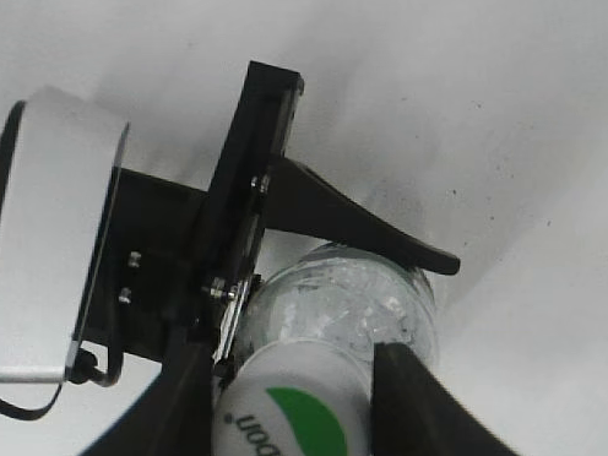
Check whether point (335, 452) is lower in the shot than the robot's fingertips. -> yes
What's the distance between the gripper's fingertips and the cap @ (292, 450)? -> 1.8 centimeters
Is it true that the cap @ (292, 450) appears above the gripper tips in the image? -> no
